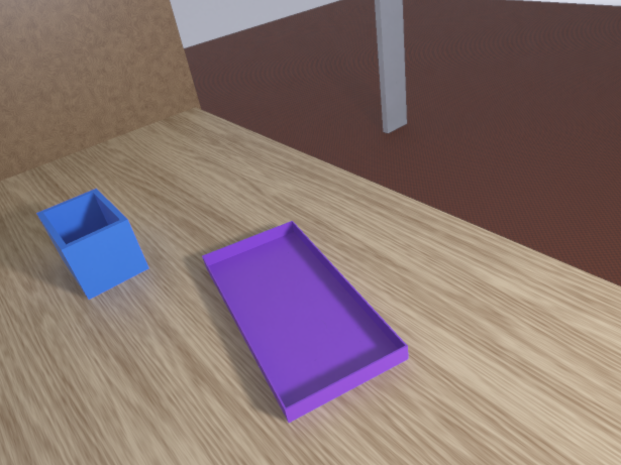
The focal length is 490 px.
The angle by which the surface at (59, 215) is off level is 90°.
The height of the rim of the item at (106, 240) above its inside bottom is 6.9 centimeters.
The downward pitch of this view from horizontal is 35°.
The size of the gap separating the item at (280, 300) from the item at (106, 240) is 7.7 centimeters.
